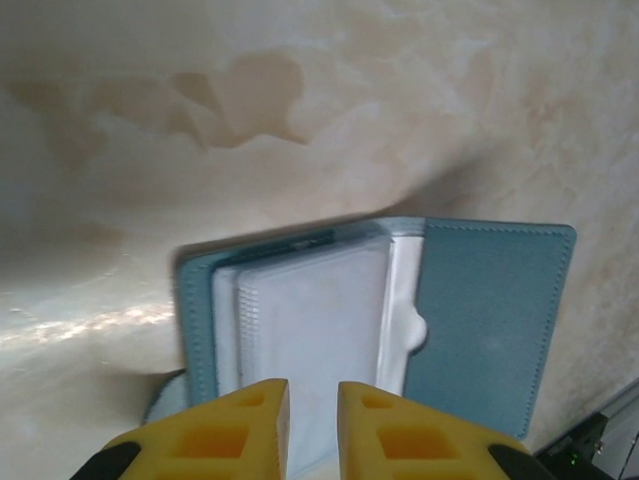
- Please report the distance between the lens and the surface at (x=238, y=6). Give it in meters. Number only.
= 0.113
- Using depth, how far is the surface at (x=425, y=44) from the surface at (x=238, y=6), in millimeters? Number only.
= 74
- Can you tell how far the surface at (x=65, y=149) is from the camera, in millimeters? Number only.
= 100
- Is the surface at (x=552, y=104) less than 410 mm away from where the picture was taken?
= Yes
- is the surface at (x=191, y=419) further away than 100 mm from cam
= No
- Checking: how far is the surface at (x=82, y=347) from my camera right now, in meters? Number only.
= 0.117
